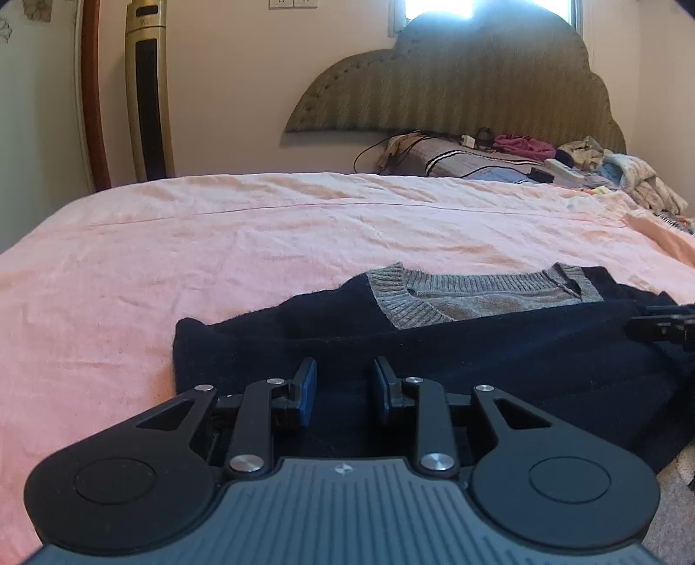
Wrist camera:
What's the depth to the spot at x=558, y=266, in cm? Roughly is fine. 26 centimeters
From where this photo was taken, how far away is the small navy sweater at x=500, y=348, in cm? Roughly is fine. 16 centimeters
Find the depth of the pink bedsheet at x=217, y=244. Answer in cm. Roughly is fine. 27 centimeters
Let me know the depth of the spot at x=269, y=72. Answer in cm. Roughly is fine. 92 centimeters
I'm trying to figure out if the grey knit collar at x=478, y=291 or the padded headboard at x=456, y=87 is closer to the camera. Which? The grey knit collar
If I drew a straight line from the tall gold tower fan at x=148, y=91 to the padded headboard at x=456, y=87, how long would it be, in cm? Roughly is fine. 109 centimeters
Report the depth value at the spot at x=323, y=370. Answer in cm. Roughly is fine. 15 centimeters
